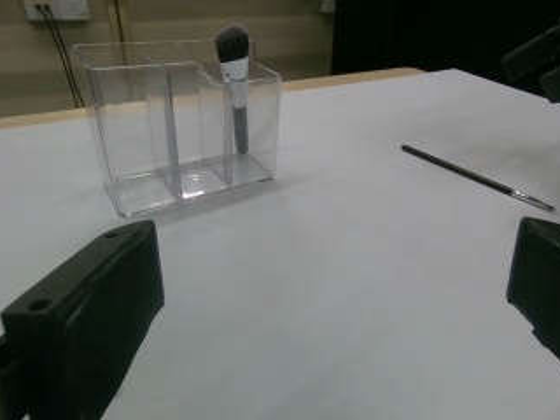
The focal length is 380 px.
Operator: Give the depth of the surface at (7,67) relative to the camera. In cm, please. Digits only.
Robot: 120
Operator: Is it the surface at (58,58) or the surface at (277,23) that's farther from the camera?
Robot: surface at (277,23)
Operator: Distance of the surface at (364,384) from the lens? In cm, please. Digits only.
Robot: 18
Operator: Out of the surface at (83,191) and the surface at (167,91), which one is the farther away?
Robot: surface at (83,191)
